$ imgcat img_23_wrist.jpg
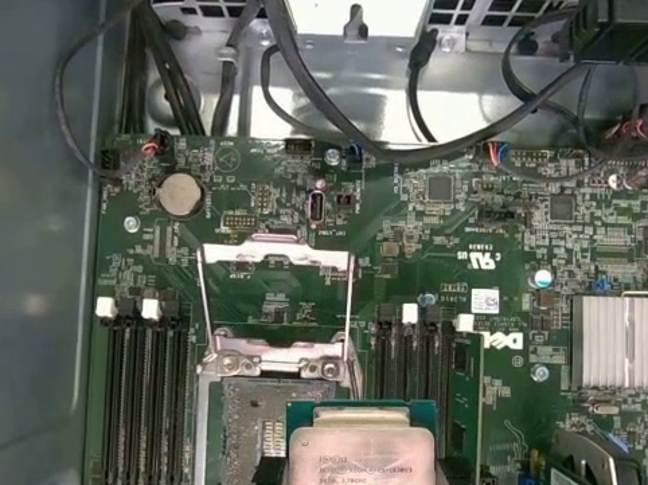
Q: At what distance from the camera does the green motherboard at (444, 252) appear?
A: 25.1 cm
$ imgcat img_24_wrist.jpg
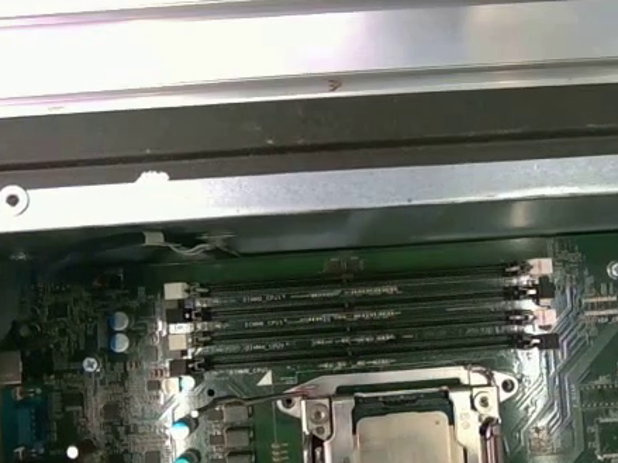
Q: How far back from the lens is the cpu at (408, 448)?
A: 22.1 cm
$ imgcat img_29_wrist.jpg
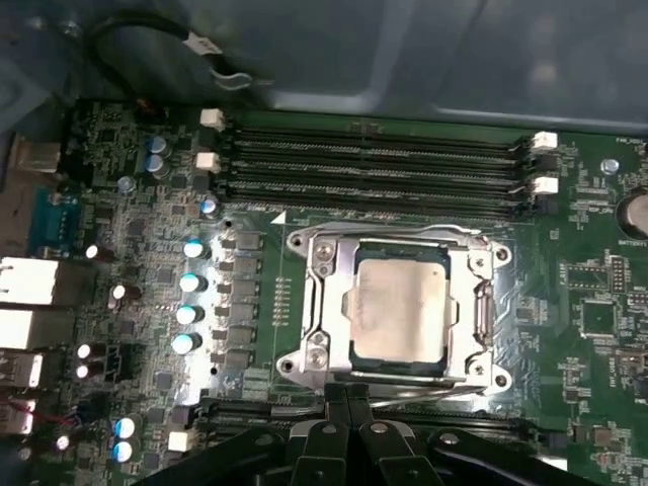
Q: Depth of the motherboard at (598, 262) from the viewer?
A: 18.4 cm
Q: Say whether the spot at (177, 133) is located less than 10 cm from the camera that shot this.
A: No
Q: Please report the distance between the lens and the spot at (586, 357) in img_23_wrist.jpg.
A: 23.2 cm
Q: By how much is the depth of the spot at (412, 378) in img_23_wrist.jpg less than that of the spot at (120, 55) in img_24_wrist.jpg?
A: 3.6 cm
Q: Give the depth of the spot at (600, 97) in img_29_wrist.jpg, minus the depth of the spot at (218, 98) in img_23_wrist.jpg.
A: -11.2 cm
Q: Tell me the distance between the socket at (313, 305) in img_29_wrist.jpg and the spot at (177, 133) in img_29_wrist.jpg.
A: 10.4 cm
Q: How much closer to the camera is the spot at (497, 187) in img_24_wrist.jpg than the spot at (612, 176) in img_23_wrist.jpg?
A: 16.1 cm
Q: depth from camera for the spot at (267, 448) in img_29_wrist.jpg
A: 10.1 cm
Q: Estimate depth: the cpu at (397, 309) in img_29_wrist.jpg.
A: 17.2 cm
